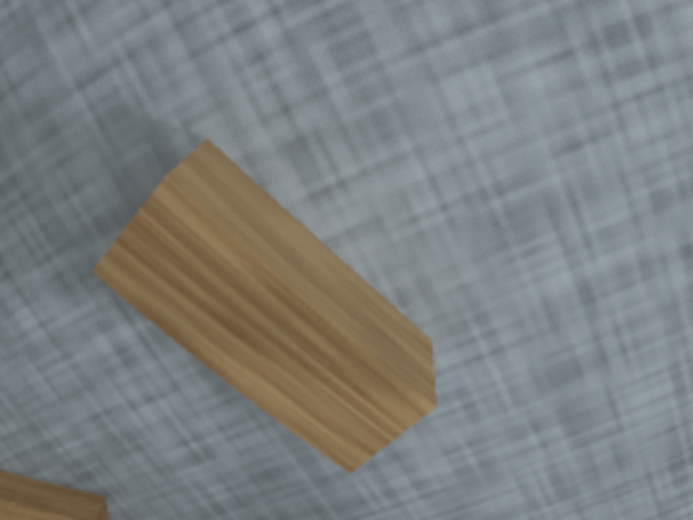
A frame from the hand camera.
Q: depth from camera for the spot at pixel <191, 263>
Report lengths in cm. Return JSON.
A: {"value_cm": 15.2}
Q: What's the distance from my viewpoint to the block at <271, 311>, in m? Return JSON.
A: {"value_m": 0.156}
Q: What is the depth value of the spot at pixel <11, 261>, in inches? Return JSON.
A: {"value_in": 7.6}
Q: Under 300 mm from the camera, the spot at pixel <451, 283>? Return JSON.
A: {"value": true}
